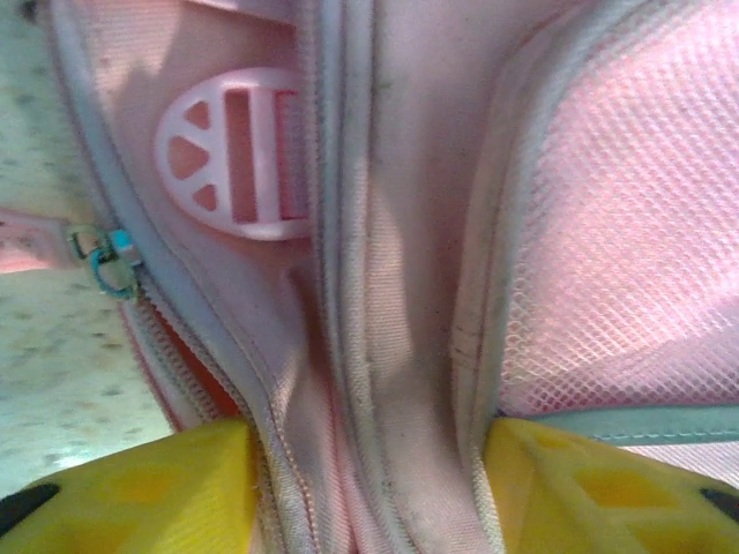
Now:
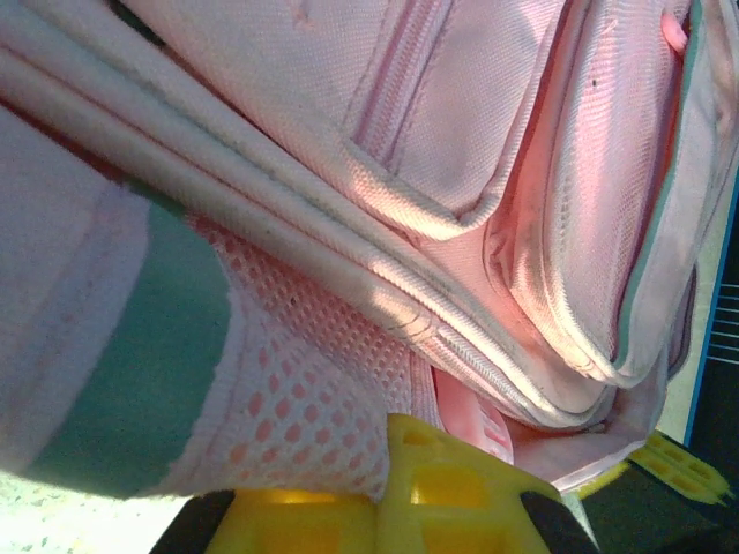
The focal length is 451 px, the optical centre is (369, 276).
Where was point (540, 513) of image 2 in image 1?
on the gripper
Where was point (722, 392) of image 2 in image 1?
out of view
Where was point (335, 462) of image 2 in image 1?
moved
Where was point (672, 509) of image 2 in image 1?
out of view
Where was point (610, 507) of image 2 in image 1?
out of view
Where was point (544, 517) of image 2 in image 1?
on the gripper
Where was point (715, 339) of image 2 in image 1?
out of view
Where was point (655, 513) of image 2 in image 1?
out of view
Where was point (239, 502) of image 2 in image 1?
on the gripper
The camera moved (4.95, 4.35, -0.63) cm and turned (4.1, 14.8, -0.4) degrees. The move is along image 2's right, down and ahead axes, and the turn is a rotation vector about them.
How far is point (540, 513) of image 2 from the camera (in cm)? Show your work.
Same point in image 1: it moves with the camera, so can't triangulate
Depth ≈ 5.7 cm
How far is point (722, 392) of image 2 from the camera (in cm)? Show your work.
Same point in image 1: out of view, so can't triangulate
Depth ≈ 61.2 cm
